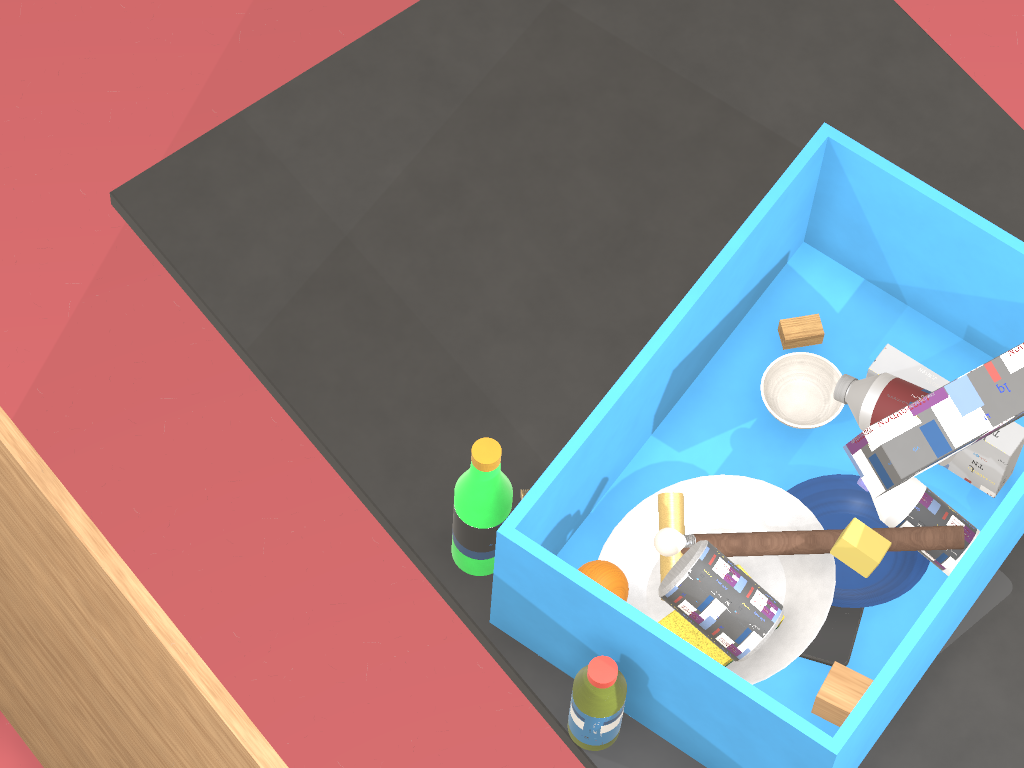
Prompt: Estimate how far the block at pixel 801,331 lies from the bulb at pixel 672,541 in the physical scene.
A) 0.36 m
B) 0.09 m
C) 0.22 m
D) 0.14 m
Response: A)

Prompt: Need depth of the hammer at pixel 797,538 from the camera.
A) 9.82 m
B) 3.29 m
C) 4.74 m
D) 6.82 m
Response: B)

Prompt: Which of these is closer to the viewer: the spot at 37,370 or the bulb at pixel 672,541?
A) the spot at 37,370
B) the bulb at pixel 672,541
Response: B)

